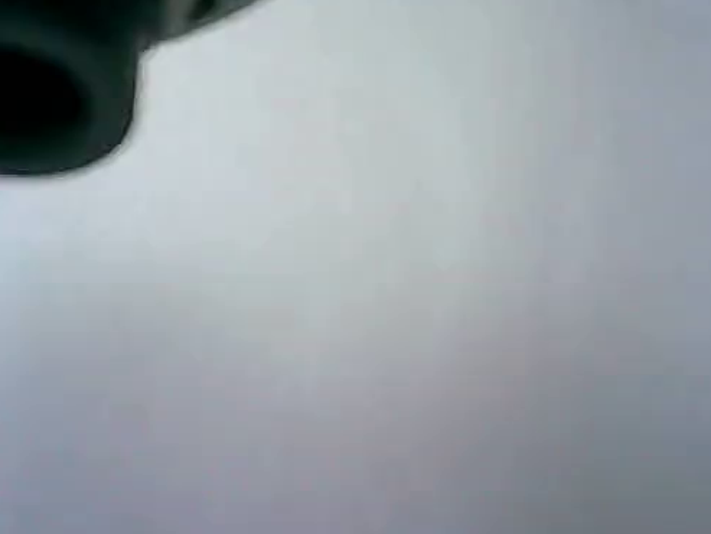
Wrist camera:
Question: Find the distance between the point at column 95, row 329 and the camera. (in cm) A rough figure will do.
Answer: 20 centimeters

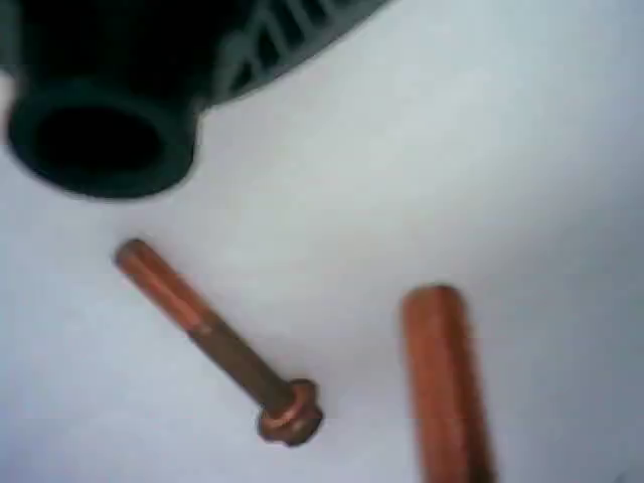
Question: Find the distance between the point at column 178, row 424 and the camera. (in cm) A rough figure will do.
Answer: 21 centimeters

